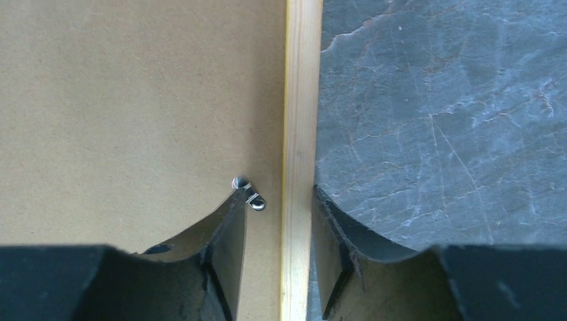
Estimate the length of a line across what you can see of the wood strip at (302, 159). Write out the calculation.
Actual size: about 1.6 cm
Edge pixels: (284, 159), (314, 160)
Size in the image = sqrt((314 - 284)^2 + (160 - 159)^2) = 30 px
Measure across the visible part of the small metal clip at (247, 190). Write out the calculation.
Actual size: about 2.3 cm
Edge pixels: (235, 178), (263, 208)
Size in the image = sqrt((263 - 235)^2 + (208 - 178)^2) = 41 px
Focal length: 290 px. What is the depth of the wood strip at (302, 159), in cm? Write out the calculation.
Distance = focal length * actual size / size in the image = 290 * 1.6 / 30 = 15.5 cm
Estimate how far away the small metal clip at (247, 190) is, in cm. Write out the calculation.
Distance = focal length * actual size / size in the image = 290 * 2.3 / 41 = 16.3 cm
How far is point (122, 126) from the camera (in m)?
0.145
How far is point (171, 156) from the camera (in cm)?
15.1
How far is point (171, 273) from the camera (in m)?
0.046
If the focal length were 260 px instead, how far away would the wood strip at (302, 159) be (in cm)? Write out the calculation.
Distance = focal length * actual size / size in the image = 260 * 1.6 / 30 = 13.9 cm
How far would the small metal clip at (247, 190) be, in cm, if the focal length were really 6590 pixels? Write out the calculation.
Distance = focal length * actual size / size in the image = 6590 * 2.3 / 41 = 369.7 cm
